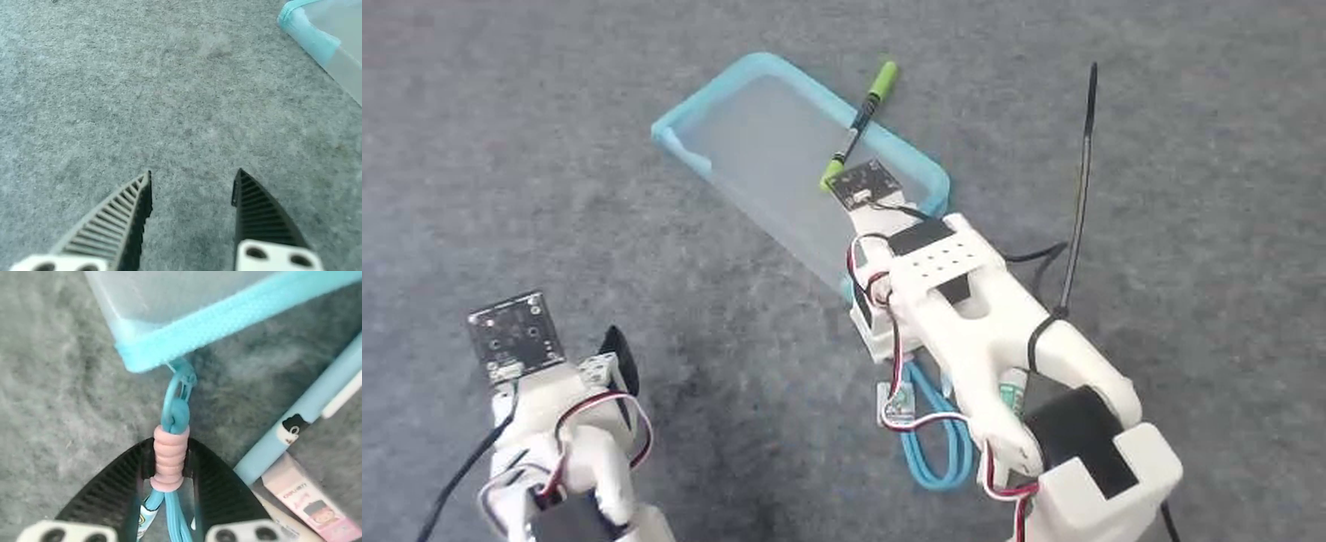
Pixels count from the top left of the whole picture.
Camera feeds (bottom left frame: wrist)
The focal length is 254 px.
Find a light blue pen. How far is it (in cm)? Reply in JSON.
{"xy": [317, 403], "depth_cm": 10.1}
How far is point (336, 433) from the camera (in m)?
0.12
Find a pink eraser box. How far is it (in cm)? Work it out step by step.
Pixel: (307, 497)
Edge pixels: (300, 518), (325, 493)
Apparent span = √((325 − 300)² + (518 − 493)²) = 35 px
Actual span ≈ 1.7 cm
Depth = focal length × actual span / apparent span = 254 × 1.7 / 35 = 12.3 cm
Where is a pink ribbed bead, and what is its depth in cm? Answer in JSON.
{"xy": [169, 460], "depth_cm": 11.0}
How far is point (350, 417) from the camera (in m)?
0.11
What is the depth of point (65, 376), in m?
0.11
